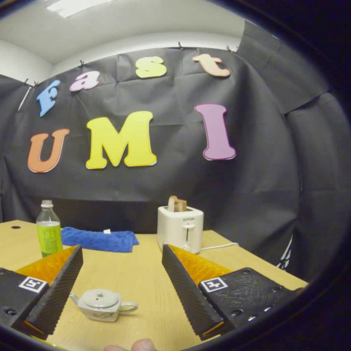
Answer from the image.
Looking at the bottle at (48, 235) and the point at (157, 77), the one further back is the point at (157, 77).
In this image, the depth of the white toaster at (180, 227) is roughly 43.0 cm.
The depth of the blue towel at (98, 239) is 50.2 cm.
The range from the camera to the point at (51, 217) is 25.6 cm.
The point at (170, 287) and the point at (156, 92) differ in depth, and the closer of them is the point at (170, 287).
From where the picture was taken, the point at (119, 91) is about 75.9 cm away.
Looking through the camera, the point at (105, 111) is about 72.1 cm away.
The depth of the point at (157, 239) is 58.9 cm.
